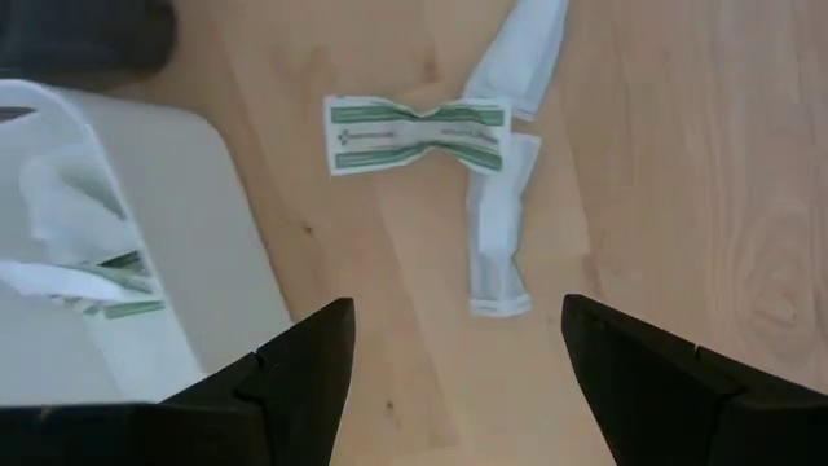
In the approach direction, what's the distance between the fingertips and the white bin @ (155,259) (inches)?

1.2in.

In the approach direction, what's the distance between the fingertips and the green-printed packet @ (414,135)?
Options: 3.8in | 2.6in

3.8in

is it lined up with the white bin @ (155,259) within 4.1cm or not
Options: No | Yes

No

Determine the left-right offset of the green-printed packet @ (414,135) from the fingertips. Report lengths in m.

Left by 0.012m.

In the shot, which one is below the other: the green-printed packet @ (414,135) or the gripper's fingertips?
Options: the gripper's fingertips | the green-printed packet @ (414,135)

the gripper's fingertips

